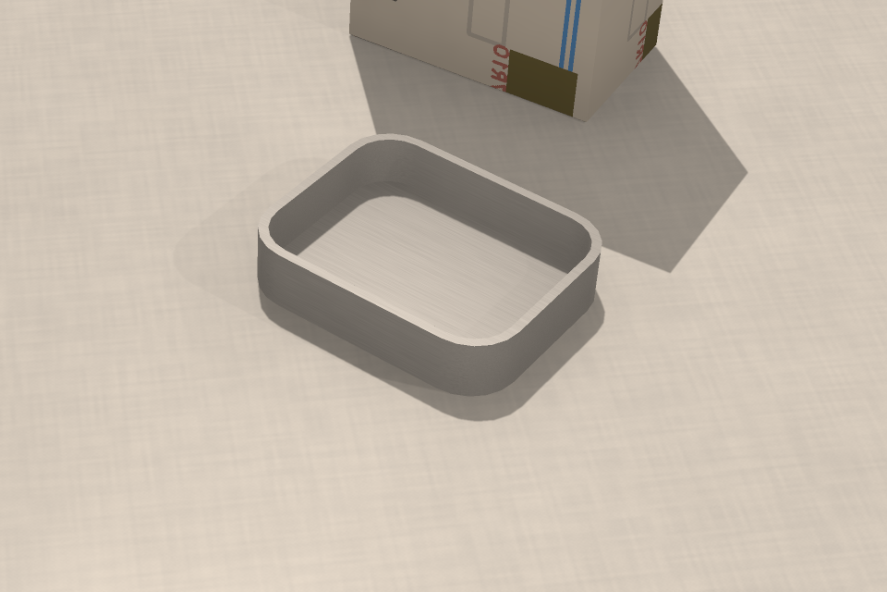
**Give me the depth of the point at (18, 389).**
64.6 centimetres

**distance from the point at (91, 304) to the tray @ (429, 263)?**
10.6 centimetres

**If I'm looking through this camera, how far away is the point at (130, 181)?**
72.4 centimetres

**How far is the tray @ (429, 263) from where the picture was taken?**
69.7 centimetres

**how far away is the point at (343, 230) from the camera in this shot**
70.6 centimetres

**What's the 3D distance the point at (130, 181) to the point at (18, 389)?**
10.4 centimetres

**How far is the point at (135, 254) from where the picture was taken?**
69.6 centimetres

